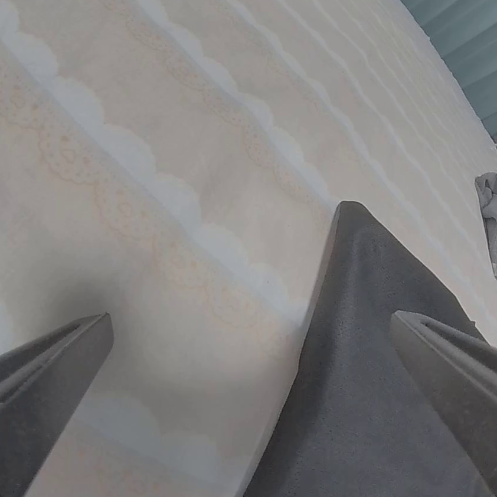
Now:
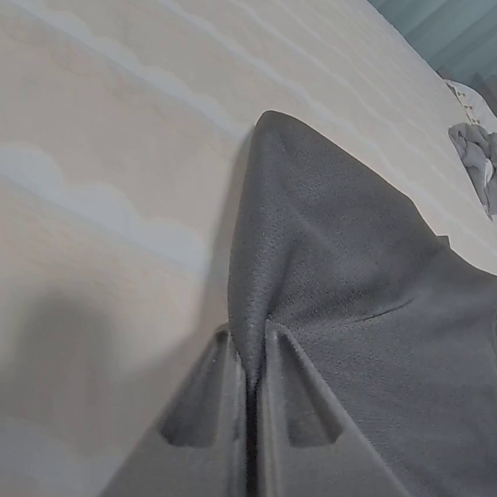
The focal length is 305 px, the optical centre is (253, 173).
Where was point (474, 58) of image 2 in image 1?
out of view
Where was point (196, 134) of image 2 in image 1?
[119, 12]
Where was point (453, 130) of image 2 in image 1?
[480, 179]
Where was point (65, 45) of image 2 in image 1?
out of view
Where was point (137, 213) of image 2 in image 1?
[23, 31]
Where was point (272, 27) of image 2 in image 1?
out of view
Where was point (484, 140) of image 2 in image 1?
out of view
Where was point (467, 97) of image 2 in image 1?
out of view
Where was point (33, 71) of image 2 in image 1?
out of view
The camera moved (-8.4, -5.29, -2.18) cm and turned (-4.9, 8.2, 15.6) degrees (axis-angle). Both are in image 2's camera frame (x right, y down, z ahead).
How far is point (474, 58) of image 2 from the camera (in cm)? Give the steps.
Same point in image 1: out of view, so can't triangulate
Estimated depth ~ 143.6 cm
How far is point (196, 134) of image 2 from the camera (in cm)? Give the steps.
Same point in image 1: (119, 12)
Lens distortion: too large to triangulate
Estimated depth ~ 14.4 cm
